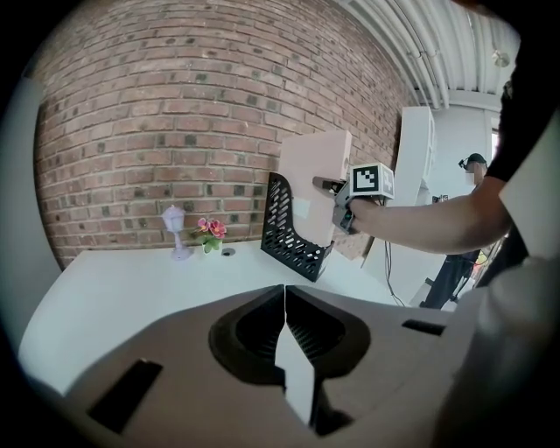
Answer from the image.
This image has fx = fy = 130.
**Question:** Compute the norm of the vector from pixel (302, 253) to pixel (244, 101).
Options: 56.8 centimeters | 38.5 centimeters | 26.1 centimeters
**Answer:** 56.8 centimeters

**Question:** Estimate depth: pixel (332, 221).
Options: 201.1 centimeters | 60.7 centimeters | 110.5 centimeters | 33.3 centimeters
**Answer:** 33.3 centimeters

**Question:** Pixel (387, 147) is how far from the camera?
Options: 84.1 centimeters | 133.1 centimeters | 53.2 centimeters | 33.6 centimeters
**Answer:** 84.1 centimeters

